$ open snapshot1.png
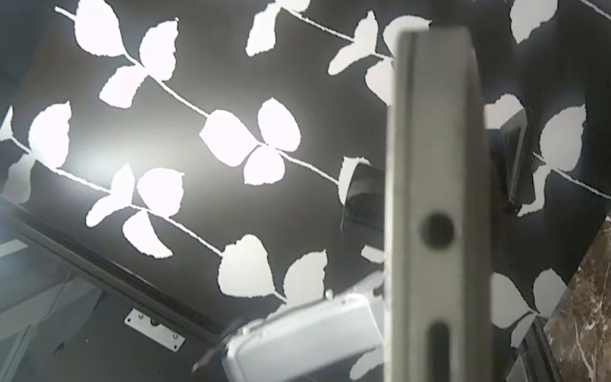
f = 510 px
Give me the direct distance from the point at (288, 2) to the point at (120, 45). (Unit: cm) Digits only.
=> 28.4
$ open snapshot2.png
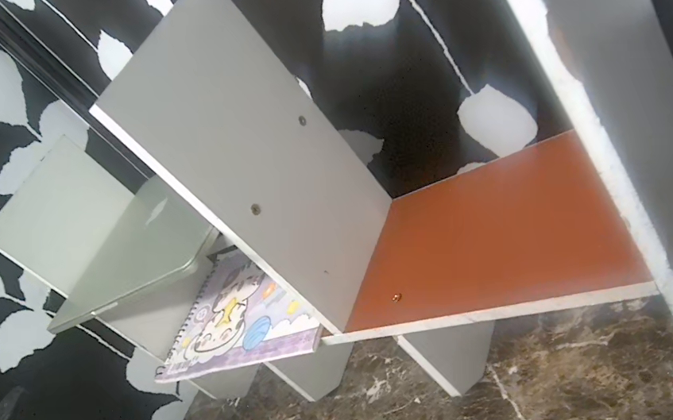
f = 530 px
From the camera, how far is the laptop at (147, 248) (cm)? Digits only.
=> 51.4
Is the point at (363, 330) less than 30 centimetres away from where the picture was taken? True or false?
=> false
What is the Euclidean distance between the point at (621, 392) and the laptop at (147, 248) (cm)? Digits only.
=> 42.2
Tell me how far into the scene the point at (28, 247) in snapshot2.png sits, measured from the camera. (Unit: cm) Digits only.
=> 59.8
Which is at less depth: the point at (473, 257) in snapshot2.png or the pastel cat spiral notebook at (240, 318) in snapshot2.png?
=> point at (473, 257) in snapshot2.png
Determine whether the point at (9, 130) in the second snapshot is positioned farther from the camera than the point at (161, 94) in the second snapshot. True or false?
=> true
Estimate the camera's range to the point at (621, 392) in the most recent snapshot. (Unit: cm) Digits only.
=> 37.3
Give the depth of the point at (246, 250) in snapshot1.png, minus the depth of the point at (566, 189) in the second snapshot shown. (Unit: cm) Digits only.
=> 55.3
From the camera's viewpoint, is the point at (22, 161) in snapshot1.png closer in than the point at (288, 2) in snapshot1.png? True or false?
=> false
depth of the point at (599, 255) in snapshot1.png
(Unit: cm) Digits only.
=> 67.3
